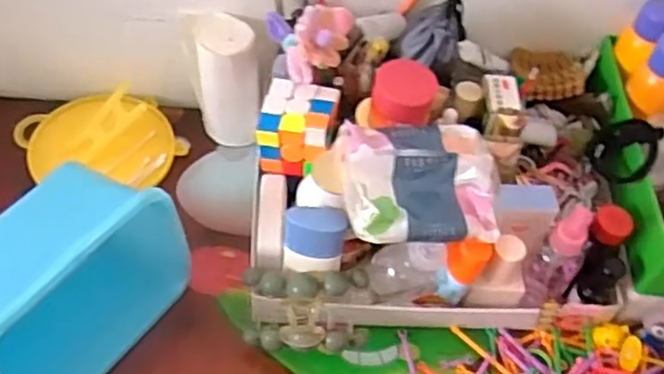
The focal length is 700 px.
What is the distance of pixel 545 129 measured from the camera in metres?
0.617

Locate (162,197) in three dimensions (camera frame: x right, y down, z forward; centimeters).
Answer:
(-12.5, 0.8, 51.6)

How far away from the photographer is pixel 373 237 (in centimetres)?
48.0

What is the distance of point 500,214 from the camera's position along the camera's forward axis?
547 millimetres

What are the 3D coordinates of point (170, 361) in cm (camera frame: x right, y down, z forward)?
(-13.1, 14.2, 56.8)

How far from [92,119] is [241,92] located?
0.148 metres

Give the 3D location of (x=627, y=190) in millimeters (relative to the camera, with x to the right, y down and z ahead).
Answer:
(240, 3, 570)

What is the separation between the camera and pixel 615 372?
0.553 meters

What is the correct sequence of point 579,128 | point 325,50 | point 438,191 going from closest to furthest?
point 438,191 < point 325,50 < point 579,128

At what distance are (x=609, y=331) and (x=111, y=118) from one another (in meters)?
0.470

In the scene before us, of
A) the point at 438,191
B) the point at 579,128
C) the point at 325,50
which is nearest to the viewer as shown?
the point at 438,191

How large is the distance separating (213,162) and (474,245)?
0.283 metres

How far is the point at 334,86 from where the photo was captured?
1.878 feet

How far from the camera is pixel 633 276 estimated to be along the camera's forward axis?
557 mm

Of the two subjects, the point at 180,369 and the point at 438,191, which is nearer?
the point at 438,191

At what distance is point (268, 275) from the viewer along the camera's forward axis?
0.533 meters

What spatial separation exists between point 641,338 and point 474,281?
15.2 cm

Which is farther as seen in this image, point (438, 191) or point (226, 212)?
point (226, 212)

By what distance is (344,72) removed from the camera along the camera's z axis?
1.984ft

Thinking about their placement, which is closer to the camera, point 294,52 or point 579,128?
point 294,52

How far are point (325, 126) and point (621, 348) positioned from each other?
29.5 centimetres

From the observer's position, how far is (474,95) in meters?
0.578

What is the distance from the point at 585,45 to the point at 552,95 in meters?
0.075
